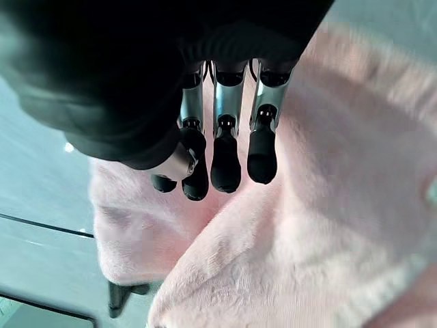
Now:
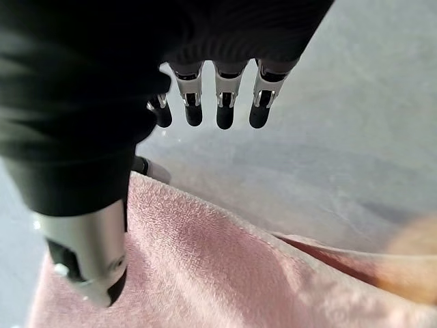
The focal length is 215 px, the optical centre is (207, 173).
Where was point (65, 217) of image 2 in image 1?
on the gripper
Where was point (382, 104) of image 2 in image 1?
out of view
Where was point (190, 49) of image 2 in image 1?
on the gripper
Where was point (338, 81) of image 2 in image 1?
out of view
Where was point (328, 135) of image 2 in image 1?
out of view
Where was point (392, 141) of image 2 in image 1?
out of view
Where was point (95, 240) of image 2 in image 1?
on the gripper
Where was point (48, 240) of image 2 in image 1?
on the gripper
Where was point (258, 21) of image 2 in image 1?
on the gripper
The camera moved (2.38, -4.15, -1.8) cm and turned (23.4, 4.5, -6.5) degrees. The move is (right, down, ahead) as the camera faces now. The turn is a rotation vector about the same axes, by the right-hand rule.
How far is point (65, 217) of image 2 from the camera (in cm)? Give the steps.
Match in image 1: it moves with the camera, so can't triangulate
Depth ≈ 6.0 cm
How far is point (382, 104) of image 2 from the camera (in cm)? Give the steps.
Match in image 1: out of view, so can't triangulate
Depth ≈ 25.0 cm
